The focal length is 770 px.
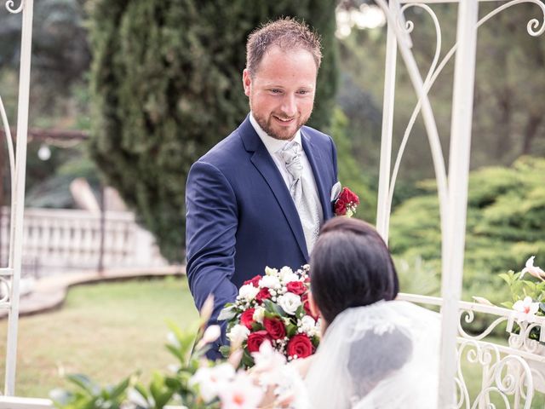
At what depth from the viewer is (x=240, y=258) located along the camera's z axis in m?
3.00

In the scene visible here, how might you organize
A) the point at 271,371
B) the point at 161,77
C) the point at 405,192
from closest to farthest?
the point at 271,371 < the point at 161,77 < the point at 405,192

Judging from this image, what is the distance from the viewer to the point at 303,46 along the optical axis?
2.88 metres

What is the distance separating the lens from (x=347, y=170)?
35.8ft

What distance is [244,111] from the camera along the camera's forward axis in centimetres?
873

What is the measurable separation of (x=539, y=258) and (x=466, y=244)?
1.21 m

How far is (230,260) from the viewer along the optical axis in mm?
2795

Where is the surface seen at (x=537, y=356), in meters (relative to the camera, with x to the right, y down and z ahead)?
(1.13, 0.65, 3.30)

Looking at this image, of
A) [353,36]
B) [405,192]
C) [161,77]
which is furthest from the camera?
[353,36]

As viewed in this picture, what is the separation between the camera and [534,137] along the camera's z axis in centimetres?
1546

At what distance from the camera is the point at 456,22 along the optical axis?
14953 mm

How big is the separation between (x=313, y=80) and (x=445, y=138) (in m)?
13.1

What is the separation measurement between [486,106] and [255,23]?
858 cm

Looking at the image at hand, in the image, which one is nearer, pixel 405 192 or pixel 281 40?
pixel 281 40

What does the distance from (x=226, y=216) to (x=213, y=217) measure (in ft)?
0.20

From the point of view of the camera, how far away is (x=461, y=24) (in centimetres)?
183

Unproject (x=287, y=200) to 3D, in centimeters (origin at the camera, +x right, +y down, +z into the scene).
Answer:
(6, -1, 300)

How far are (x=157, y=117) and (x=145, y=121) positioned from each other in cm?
23

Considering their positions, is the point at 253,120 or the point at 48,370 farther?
the point at 48,370

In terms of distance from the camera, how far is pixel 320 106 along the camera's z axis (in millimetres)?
8789

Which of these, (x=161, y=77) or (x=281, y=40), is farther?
(x=161, y=77)

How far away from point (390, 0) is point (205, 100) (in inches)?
242

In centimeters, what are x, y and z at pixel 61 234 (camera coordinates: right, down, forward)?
(-380, 54, 1393)
